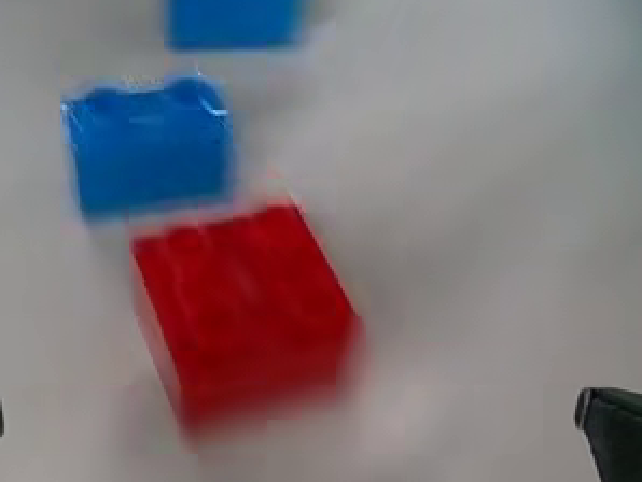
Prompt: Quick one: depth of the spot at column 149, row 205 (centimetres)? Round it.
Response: 18 centimetres

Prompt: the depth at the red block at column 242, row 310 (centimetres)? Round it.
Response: 14 centimetres

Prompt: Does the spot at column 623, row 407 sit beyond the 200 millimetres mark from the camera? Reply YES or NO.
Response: NO

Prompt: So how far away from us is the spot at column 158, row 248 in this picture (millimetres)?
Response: 152 millimetres

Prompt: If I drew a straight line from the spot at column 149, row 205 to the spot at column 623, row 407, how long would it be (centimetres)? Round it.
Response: 11 centimetres

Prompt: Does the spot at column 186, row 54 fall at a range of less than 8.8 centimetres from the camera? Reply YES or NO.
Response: NO

